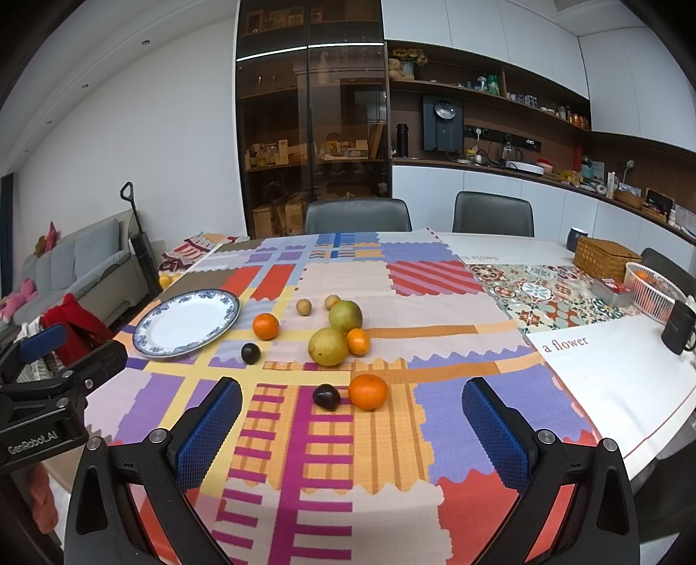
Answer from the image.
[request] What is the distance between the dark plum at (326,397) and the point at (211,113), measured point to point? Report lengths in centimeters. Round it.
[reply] ~200 centimeters
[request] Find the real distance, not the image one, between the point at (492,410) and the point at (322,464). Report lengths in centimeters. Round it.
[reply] ~19 centimeters
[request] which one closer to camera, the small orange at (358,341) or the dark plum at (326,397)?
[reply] the dark plum
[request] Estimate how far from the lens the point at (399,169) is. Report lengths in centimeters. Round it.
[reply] ~122 centimeters
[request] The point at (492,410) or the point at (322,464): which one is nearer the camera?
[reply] the point at (492,410)
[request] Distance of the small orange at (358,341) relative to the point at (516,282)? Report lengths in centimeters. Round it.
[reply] ~42 centimeters
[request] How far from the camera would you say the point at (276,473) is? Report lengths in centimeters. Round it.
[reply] ~20 centimeters
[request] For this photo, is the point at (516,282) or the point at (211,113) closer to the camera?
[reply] the point at (516,282)
